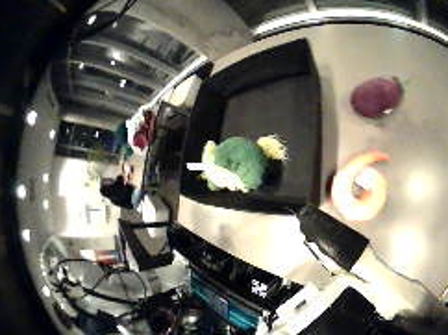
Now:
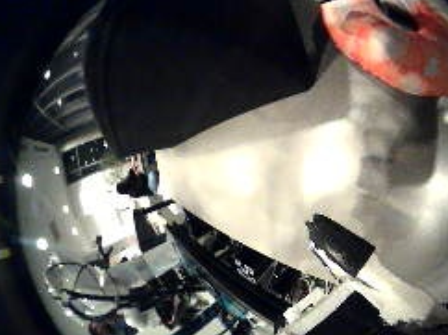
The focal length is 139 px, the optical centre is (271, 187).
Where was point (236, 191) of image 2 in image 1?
[269, 239]
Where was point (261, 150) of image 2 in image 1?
[291, 224]
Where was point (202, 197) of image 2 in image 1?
[237, 237]
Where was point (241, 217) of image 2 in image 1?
[268, 253]
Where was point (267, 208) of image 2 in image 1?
[287, 249]
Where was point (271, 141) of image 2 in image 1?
[296, 222]
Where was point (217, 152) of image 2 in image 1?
[263, 217]
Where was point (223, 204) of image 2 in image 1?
[256, 244]
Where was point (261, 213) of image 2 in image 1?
[283, 251]
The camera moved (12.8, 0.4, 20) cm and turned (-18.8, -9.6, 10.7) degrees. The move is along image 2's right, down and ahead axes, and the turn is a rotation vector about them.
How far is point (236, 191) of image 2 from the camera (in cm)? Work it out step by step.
Match in image 1: (269, 239)
Lens distortion: small
Without the rotation = (269, 239) rotated by (18.8, 9.6, -10.7) degrees = (297, 189)
Disparity in x = 297 - 236 = 61 px
Pixels from centre = 297 - 271 = 26 px
Depth = (focal length * move right - pixels from centre * move ahead) / disparity = (139 * 12.8 - 26 * 20) / 61 = (1779.2 - 520) / 61 = 1259.2 / 61 = 20.6 cm
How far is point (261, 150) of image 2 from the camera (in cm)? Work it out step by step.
Match in image 1: (291, 224)
Lens distortion: small
Without the rotation = (291, 224) rotated by (18.8, 9.6, -10.7) degrees = (317, 172)
Disparity in x = 317 - 261 = 56 px
Pixels from centre = 317 - 271 = 46 px
Depth = (focal length * move right - pixels from centre * move ahead) / disparity = (139 * 12.8 - 46 * 20) / 56 = (1779.2 - 920) / 56 = 859.2 / 56 = 15.3 cm
